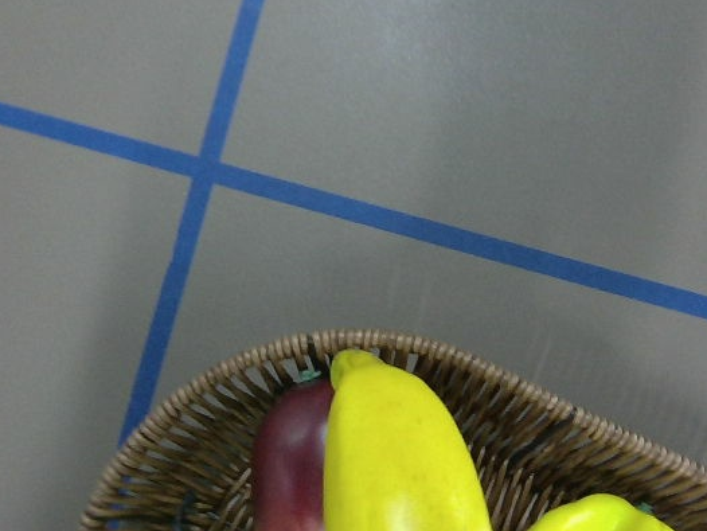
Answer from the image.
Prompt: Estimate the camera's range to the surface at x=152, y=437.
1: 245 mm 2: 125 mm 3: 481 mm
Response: 1: 245 mm

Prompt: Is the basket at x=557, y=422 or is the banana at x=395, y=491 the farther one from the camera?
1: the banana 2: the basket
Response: 2: the basket

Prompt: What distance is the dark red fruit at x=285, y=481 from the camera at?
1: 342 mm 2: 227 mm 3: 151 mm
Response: 2: 227 mm

